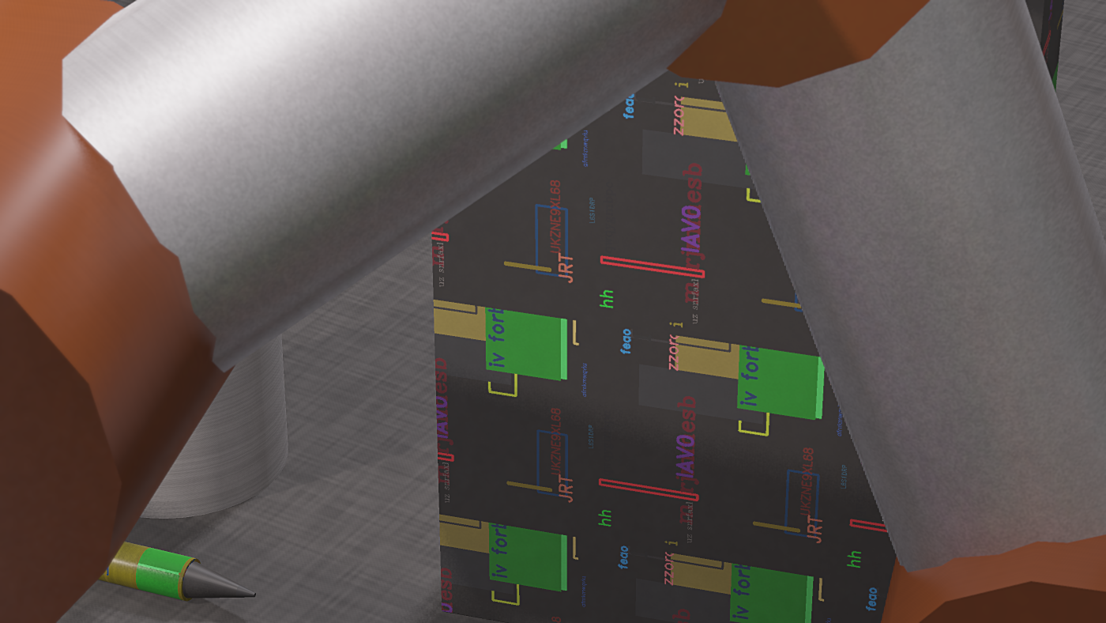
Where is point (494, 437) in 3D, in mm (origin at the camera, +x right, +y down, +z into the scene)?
(-19, 42, 973)

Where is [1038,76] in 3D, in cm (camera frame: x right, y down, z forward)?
(12.6, -6.1, 75.8)

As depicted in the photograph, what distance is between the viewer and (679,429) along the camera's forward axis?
95.0cm

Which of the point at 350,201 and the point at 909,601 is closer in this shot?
the point at 350,201

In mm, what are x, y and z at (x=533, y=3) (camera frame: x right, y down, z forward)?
(-4, -71, 672)

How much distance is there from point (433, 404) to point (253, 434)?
3.64 inches

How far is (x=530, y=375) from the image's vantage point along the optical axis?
95.6 cm

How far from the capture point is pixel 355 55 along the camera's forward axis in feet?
2.159

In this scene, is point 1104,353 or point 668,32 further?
point 1104,353

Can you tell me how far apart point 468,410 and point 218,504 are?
5.60 inches

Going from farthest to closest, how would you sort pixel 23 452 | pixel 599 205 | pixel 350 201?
pixel 599 205, pixel 350 201, pixel 23 452

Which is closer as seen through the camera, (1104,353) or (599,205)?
(1104,353)

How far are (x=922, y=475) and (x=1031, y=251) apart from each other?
71 millimetres

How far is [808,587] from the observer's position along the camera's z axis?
0.966 meters

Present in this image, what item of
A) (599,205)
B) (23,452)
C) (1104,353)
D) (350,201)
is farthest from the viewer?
(599,205)

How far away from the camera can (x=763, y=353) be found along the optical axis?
3.038 feet

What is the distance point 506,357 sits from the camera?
37.61 inches

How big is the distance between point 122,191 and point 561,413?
34.1 centimetres

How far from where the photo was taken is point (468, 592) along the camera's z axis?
100.9 centimetres

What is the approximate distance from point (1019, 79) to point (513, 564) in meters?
0.319

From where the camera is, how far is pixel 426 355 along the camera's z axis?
116.5 cm

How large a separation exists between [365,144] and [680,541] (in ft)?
1.125

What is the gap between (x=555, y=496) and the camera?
977 mm
